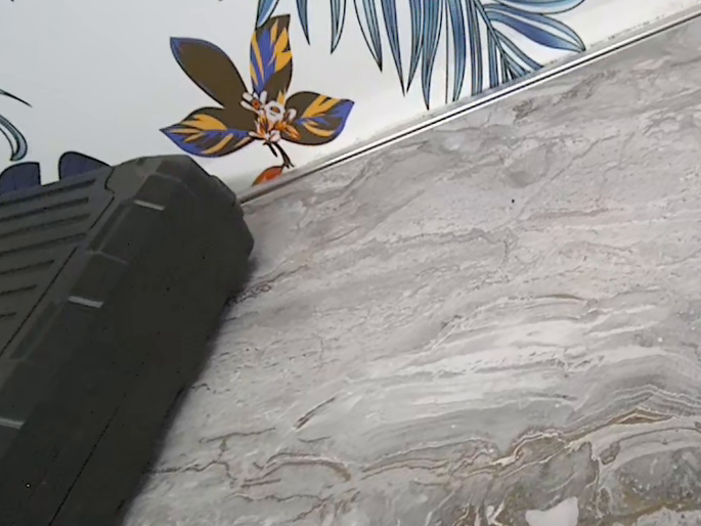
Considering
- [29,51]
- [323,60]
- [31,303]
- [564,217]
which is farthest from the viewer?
[29,51]

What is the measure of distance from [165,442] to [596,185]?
266mm

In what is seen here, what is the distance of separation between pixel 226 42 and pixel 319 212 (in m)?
0.137

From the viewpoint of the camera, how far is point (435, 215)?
0.428m

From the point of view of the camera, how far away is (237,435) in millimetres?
375

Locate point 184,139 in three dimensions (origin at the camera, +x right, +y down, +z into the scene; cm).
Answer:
(-11.5, -8.2, 59.7)

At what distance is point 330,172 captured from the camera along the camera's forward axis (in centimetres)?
52.8

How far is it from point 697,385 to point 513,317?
0.103 meters

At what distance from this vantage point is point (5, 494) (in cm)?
32.2

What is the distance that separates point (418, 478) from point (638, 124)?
239mm

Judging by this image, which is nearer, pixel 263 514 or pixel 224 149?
pixel 263 514

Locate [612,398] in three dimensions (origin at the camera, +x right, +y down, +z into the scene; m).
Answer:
(0.107, 0.051, 0.266)

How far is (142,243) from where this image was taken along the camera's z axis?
1.342 ft

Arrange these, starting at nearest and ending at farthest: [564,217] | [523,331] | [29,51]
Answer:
[523,331] → [564,217] → [29,51]

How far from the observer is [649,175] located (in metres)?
0.354

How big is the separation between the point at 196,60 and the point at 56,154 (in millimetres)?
141

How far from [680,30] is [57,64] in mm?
437

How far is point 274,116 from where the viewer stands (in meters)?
0.579

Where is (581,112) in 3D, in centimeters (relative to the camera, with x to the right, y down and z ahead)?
(14.6, -9.0, 43.0)

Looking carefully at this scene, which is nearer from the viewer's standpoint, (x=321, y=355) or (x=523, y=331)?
(x=523, y=331)

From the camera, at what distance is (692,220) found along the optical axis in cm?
31.4

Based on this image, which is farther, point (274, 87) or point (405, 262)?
point (274, 87)

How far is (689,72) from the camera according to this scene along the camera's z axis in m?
0.404
